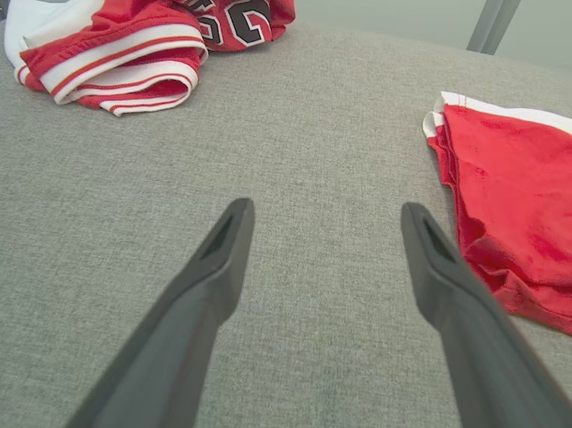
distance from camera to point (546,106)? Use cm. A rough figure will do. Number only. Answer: 29
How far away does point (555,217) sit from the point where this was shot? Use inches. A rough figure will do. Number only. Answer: 7
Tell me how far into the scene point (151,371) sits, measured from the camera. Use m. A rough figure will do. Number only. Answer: 0.06
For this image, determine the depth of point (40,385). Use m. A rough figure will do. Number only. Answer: 0.14
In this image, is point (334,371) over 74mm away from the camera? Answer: Yes.
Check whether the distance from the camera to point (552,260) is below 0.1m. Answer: No.
